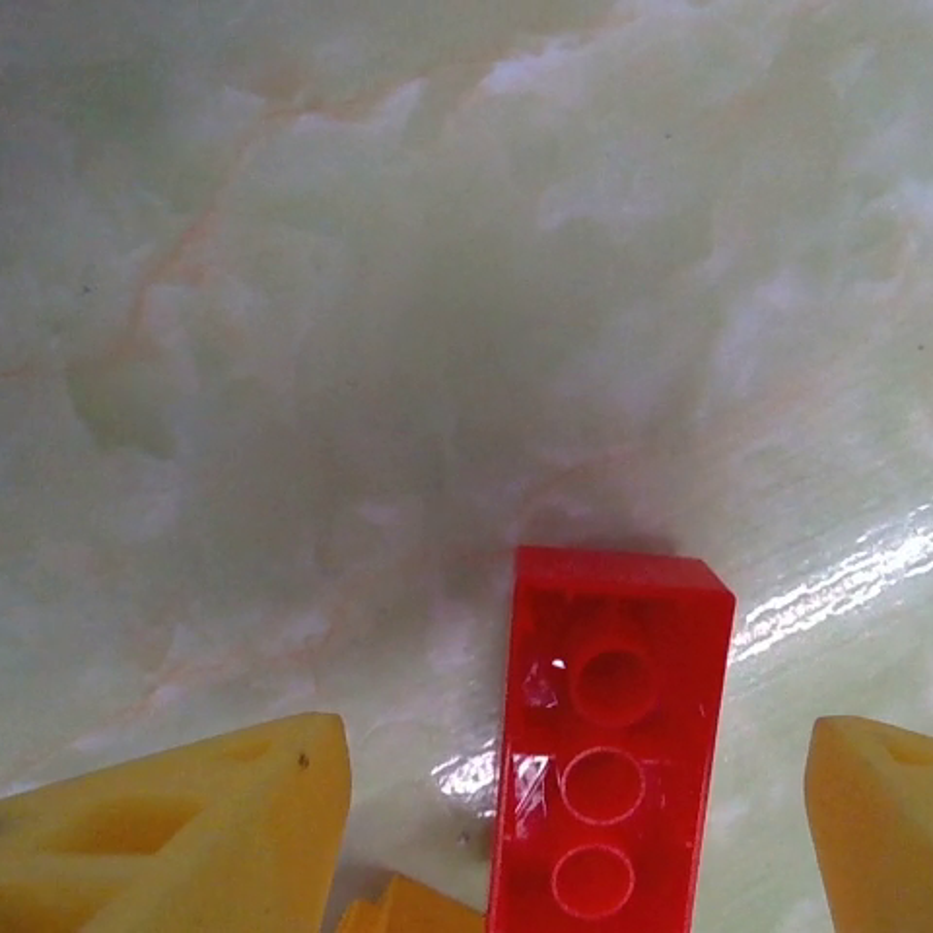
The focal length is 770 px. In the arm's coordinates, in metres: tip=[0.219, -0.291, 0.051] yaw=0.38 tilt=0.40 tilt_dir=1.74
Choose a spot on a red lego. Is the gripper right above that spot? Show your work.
Red lego: pixel (617, 760)
Going straight down, the gripper lands at: (567, 657)
Gap right in the picture ≈ 0.008 m
Gap up in the picture ≈ -0.017 m
Picture right, in the arm's axes = (cos(yaw), sin(yaw)) = (cos(0.38), sin(0.38)) = (0.929, 0.371)
Picture up, in the arm's axes = (-sin(yaw), cos(yaw)) = (-0.371, 0.929)
Move = gap right · picture right + gap up · picture up = 0.008 · (0.929, 0.371) + (-0.017) · (-0.371, 0.929) = (0.014, -0.013) m
Goal = tip + move = (0.219, -0.291) + (0.014, -0.013) = (0.233, -0.304) m
Distance to move = √(0.014² + (-0.013)²) = 0.019 m
Lined up (within 0.02 m)? 0.019 < 0.02, so yes
